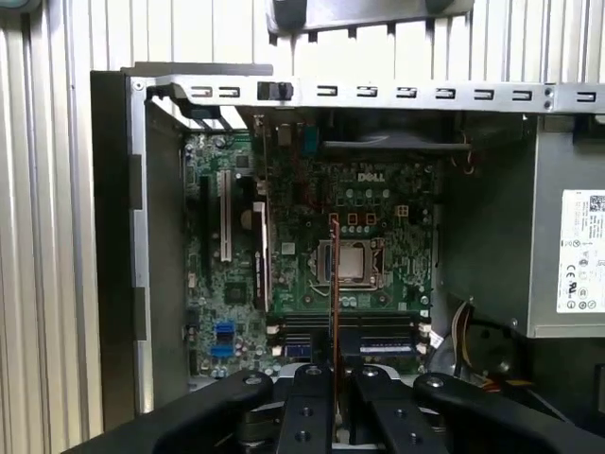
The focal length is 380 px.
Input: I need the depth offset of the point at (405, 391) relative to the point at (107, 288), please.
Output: About -11.0 centimeters.
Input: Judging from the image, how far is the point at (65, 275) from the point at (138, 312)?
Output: My estimate is 21.2 centimeters.
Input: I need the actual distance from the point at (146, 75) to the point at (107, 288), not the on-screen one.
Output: The distance is about 12.4 centimeters.
